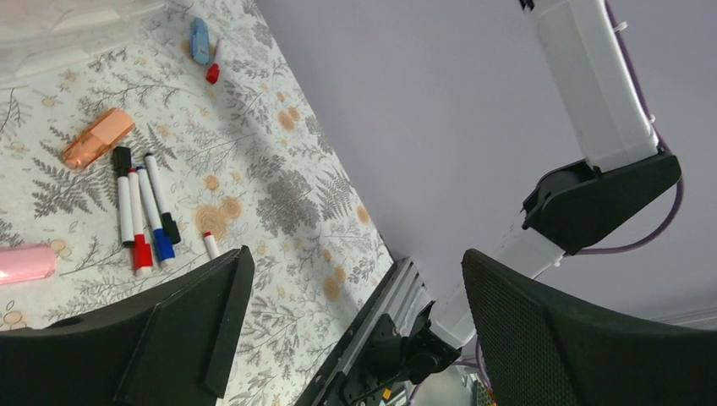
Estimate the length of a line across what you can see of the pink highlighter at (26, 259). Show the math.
True size ≈ 2.5 cm
Opposite edges: (25, 245), (29, 279)
Size in pixels = √((29 - 25)² + (279 - 245)²) = 34 px
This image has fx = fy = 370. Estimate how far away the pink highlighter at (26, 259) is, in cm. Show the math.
Depth = focal length · true size / size in pixels = 370 · 2.5 / 34 = 27.2 cm
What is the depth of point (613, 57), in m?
0.316
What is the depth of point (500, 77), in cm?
67.4
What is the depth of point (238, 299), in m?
0.132
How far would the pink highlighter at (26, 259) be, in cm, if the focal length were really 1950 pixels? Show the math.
Depth = focal length · true size / size in pixels = 1950 · 2.5 / 34 = 143.4 cm
